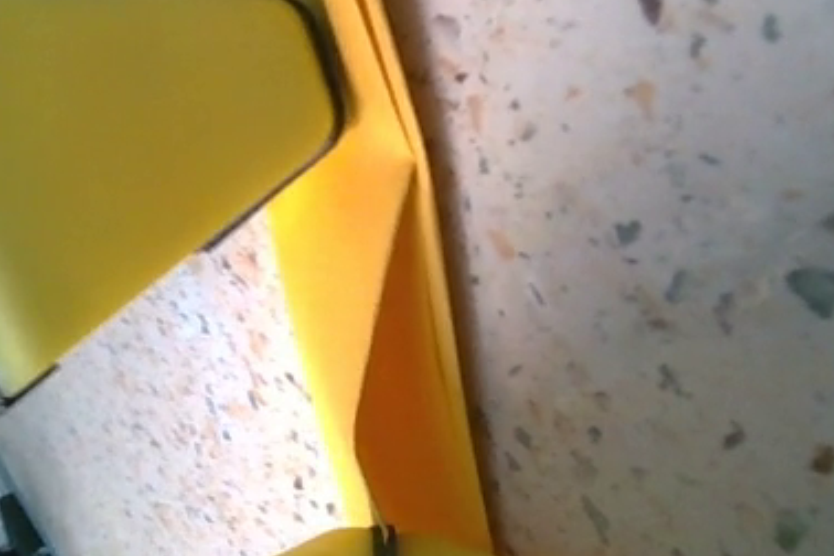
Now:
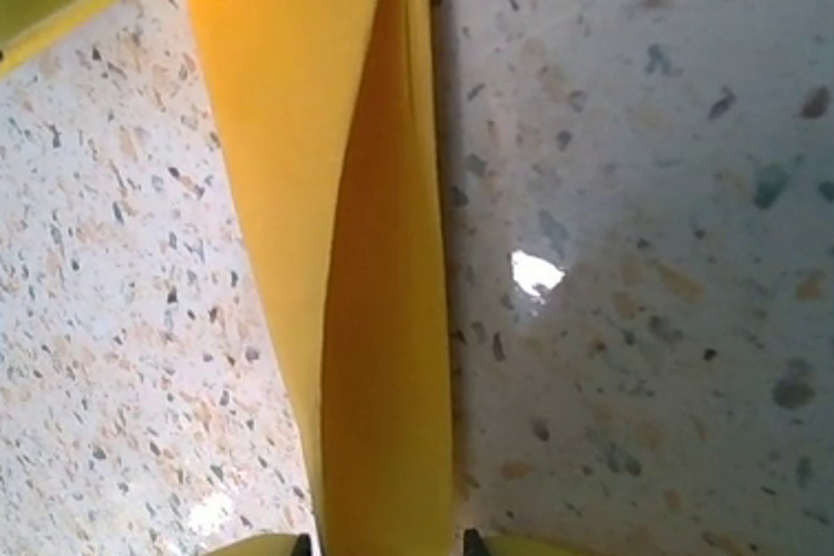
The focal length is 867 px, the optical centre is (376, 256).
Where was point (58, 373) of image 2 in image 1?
[222, 523]
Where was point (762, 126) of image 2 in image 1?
[775, 469]
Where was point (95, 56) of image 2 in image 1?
[225, 265]
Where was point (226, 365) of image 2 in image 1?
out of view
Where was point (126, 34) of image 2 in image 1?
[245, 252]
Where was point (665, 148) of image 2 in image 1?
[686, 466]
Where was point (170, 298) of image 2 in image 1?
[297, 485]
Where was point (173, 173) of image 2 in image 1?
[289, 378]
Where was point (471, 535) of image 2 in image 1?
on the gripper
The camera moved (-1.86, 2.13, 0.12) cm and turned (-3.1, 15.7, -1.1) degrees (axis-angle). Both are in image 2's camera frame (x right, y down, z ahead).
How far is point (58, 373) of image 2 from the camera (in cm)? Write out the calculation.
Match in image 1: (222, 523)
Lens distortion: small
With the camera's turn undone = (222, 523) rotated by (3.1, -15.7, 1.1) degrees = (-43, 489)
Parallax in y = 489 - 373 = 116 px
Pixels from centre = 489 - 256 = 233 px
Depth = (focal length * move down - pixels from centre * move ahead) / parallax = (867 * 2.13 - 233 * 0.12) / 116 = (1846.71 - 27.96) / 116 = 1818.75 / 116 = 15.7 cm
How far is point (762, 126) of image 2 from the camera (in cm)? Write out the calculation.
Match in image 1: (775, 469)
Lens distortion: small
With the camera's turn undone = (775, 469) rotated by (3.1, -15.7, 1.1) degrees = (507, 410)
Parallax in y = 410 - 126 = 284 px
Pixels from centre = 410 - 256 = 154 px
Depth = (focal length * move down - pixels from centre * move ahead) / parallax = (867 * 2.13 - 154 * 0.12) / 284 = (1846.71 - 18.48) / 284 = 1828.23 / 284 = 6.4 cm
